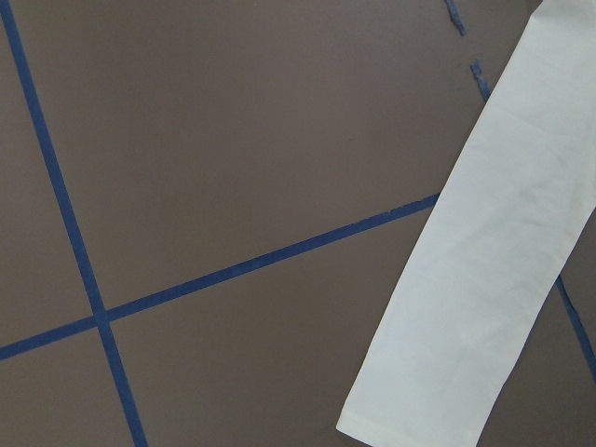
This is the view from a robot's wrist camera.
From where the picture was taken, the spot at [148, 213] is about 36.9 cm away.
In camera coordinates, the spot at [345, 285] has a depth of 38.1 cm.
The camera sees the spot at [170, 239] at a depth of 36.9 cm.
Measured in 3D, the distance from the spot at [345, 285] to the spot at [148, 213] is 18.1 cm.
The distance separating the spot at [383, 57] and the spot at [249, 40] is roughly 12.6 cm.
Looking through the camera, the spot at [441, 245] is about 39.3 cm away.
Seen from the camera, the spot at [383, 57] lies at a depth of 40.9 cm.
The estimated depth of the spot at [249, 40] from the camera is 39.6 cm.
